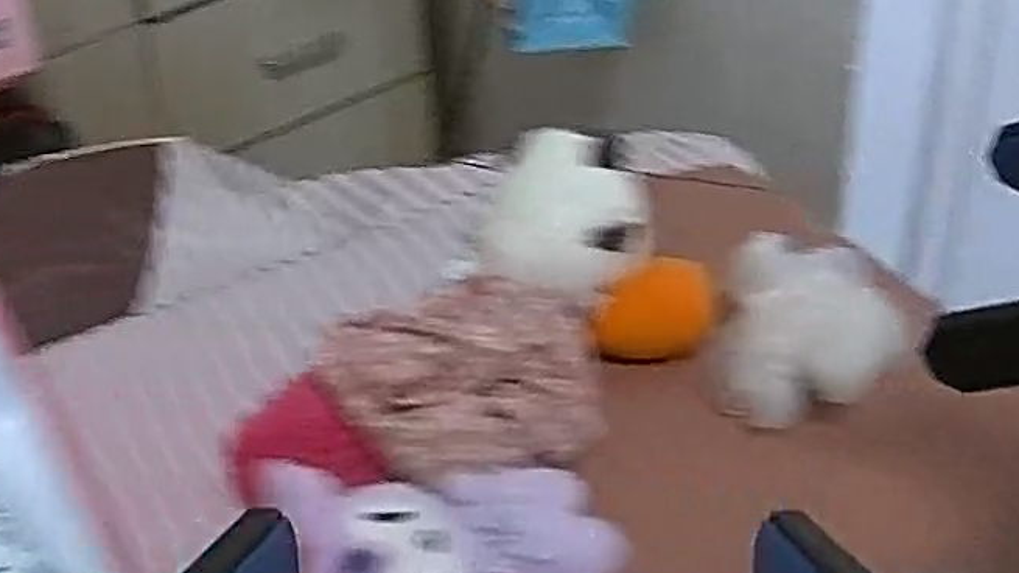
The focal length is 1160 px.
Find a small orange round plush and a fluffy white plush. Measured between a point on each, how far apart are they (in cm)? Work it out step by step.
Small orange round plush: pixel (658, 310), depth ≈ 46.2 cm
Fluffy white plush: pixel (806, 323), depth ≈ 43.4 cm
Difference in the image plane ≈ 5.4 cm
Depth difference = 46.2 − 43.4 = 2.8 cm
Total distance = √(difference in the image plane² + depth difference²) = √(5.4² + 2.8²) = 6.1 cm
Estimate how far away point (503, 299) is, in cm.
45.0
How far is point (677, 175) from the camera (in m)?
0.600
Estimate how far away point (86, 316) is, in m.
0.560
